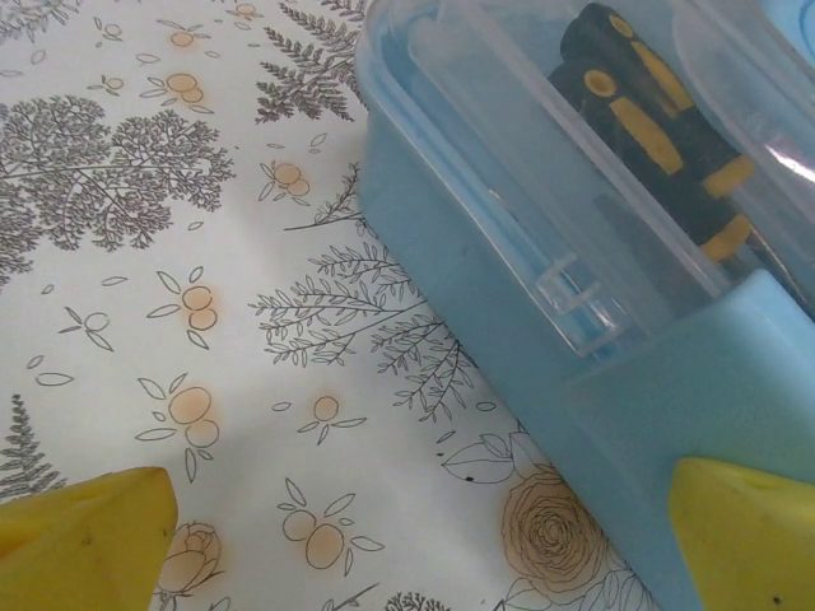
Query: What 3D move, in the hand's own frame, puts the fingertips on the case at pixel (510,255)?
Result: right 0.023 meters, up 0.029 meters, forward 0.049 meters
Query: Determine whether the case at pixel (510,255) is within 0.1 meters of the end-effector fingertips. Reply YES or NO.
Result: YES
